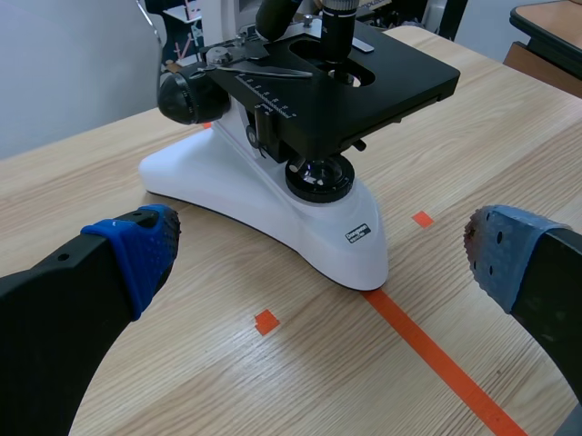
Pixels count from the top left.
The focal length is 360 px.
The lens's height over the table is 30.5 centimetres.
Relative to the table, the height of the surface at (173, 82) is 14.3 centimetres.
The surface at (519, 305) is 22.2 centimetres above the table.
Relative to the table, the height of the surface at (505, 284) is 22.3 centimetres.
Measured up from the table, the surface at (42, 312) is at 24.4 centimetres.
